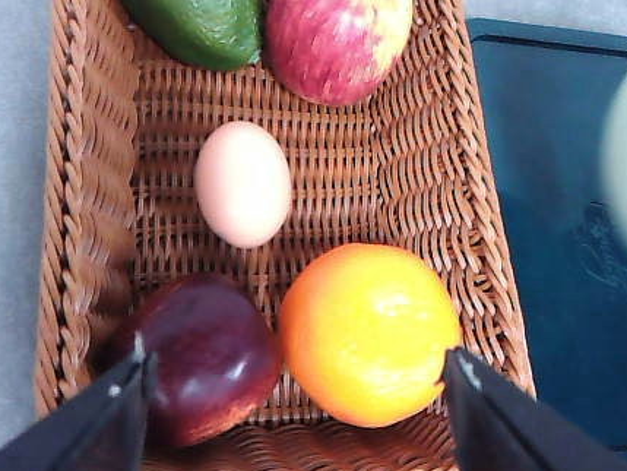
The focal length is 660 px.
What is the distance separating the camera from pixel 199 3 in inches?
11.85

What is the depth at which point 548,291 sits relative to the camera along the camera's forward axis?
1.243 ft

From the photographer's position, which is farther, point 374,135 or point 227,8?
point 374,135

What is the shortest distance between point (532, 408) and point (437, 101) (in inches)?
9.96

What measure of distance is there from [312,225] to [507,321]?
107mm

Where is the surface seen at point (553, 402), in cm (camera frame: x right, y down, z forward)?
(12.7, 8.8, 35.9)

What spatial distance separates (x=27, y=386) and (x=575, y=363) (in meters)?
0.279

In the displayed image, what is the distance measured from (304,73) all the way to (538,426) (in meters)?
0.249

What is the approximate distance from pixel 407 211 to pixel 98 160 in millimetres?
154

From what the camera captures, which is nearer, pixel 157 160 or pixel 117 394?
pixel 117 394

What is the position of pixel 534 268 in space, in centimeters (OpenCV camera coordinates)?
(12.5, 1.9, 38.0)

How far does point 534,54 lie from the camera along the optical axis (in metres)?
0.428

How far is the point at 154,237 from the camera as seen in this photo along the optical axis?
313mm

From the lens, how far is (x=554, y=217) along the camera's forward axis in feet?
1.297

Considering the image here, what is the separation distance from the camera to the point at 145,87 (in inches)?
13.09

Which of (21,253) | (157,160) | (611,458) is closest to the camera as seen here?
(611,458)

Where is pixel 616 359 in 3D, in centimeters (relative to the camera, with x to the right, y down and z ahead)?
(16.9, 6.9, 37.9)

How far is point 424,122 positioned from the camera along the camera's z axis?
34.0 cm

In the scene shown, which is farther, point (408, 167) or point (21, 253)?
point (408, 167)

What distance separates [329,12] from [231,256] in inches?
4.85

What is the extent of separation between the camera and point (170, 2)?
0.985ft

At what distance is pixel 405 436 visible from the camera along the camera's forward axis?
302 millimetres

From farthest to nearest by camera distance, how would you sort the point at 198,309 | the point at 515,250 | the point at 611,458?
the point at 515,250 > the point at 198,309 > the point at 611,458
